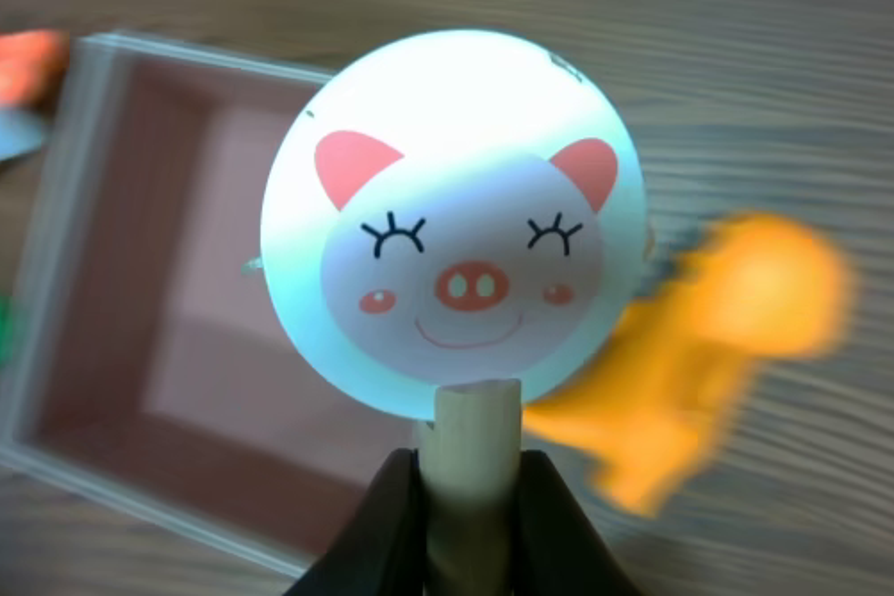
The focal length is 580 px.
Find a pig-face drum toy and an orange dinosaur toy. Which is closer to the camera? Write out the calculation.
Pig-face drum toy: pixel (455, 222), depth ≈ 7.0 cm
Orange dinosaur toy: pixel (752, 307), depth ≈ 22.8 cm
Compare the depths: 7.0 < 22.8
Answer: pig-face drum toy
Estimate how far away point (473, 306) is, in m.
0.074
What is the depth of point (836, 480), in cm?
26.8
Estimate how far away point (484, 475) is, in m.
0.078
